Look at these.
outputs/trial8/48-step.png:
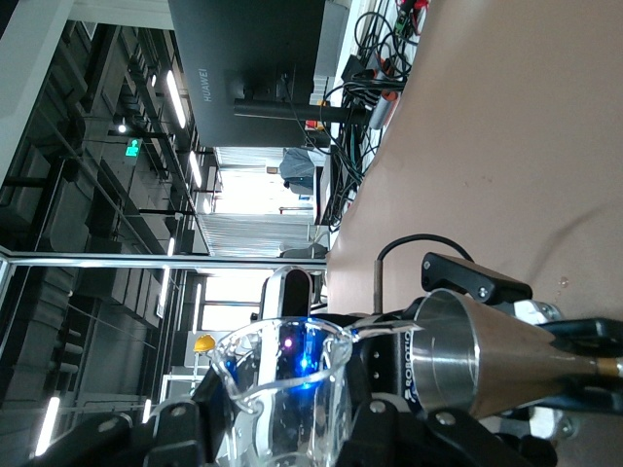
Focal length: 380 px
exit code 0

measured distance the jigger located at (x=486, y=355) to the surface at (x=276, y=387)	7.1 cm
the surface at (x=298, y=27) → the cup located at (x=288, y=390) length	84.4 cm
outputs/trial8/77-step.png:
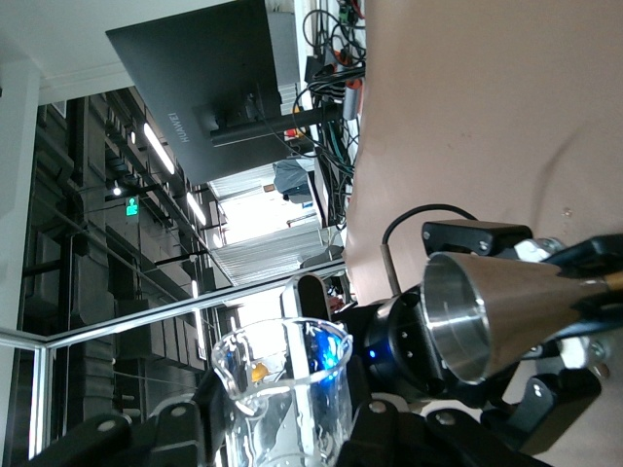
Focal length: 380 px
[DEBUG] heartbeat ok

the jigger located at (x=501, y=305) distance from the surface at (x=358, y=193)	81.2 cm
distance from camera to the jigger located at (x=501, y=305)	12.7 cm
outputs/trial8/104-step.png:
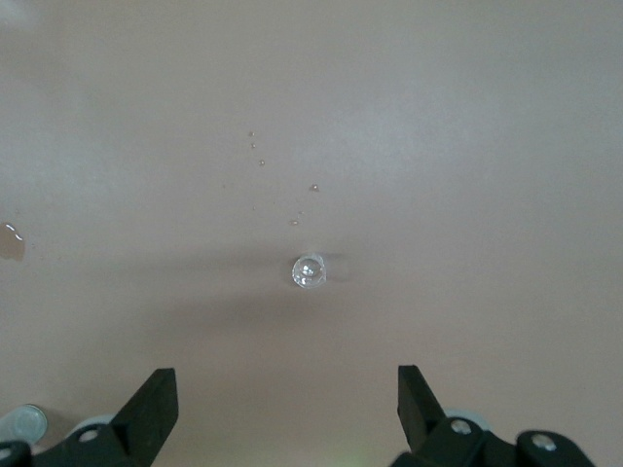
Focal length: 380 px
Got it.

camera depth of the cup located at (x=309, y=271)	63.9 cm
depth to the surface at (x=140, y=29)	59.9 cm
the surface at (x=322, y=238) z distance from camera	63.2 cm
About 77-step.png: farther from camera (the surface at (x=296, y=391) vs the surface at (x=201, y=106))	the surface at (x=201, y=106)
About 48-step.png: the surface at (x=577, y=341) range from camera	14.5 cm
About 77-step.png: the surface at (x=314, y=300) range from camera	27.2 cm
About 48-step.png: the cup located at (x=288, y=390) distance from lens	12.8 cm
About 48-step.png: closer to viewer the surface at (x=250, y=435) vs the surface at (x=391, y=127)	the surface at (x=250, y=435)
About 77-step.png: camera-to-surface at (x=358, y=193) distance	92.8 cm
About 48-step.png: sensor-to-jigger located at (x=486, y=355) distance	12.3 cm
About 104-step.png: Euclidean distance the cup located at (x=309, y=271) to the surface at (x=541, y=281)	39.1 cm
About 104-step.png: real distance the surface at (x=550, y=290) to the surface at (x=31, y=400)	94.3 cm
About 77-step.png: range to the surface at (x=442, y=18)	37.1 cm
